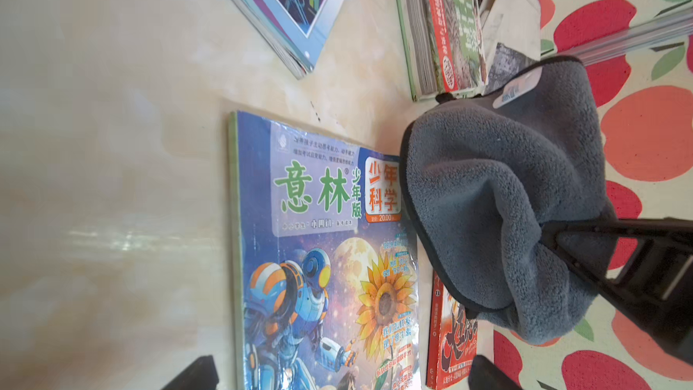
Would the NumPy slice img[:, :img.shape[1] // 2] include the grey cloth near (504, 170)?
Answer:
No.
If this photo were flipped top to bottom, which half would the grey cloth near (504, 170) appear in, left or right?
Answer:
Right.
